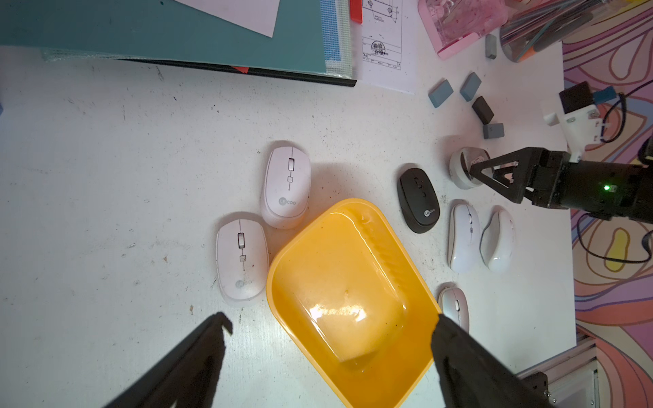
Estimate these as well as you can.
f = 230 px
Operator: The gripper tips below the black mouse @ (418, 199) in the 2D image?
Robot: Yes.
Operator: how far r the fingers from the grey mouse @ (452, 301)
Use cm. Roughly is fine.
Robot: The fingertips are 38cm from the grey mouse @ (452, 301).
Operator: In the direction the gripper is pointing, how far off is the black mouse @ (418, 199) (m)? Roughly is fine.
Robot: 0.25m more.
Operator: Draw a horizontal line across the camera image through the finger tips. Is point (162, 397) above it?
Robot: No.
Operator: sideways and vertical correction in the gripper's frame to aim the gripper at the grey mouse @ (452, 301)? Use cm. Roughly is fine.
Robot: To line the gripper up with the grey mouse @ (452, 301) in its own frame, it should move 21cm right and 23cm down.
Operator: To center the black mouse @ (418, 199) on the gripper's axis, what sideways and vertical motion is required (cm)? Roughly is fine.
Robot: To line the gripper up with the black mouse @ (418, 199) in its own frame, it should move 14cm right and 7cm down.
